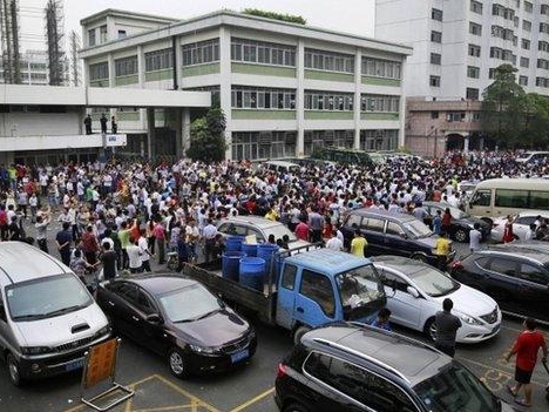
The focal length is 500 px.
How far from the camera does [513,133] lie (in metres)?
56.0

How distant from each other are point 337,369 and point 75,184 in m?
21.5

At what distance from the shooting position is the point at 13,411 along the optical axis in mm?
7673

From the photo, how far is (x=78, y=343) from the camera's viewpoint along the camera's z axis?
8.48 m

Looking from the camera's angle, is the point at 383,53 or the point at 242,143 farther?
the point at 383,53

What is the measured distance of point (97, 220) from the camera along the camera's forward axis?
15361 millimetres

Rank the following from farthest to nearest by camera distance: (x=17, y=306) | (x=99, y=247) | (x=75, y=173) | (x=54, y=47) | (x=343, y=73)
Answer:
(x=54, y=47), (x=343, y=73), (x=75, y=173), (x=99, y=247), (x=17, y=306)

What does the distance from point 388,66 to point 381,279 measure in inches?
1903

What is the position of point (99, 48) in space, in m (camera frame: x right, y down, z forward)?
(-18.10, -16.22, 52.16)

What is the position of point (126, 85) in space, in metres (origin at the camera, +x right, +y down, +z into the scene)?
(-14.93, -12.16, 50.82)

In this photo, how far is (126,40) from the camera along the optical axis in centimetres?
4827

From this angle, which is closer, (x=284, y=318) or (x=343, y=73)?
(x=284, y=318)

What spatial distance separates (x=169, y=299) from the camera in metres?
9.30

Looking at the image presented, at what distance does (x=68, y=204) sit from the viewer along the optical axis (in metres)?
16.9

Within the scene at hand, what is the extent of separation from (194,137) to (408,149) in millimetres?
28342

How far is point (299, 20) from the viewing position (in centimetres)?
5234

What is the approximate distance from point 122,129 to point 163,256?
1627 inches

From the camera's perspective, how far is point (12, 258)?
9.93 meters

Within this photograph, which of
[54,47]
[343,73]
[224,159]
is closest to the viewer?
[224,159]

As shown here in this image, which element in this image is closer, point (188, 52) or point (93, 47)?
point (188, 52)

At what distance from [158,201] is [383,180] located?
11.8 meters

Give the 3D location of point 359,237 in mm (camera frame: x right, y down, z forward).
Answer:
(2214, 825, 13023)

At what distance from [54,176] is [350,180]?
14.6m
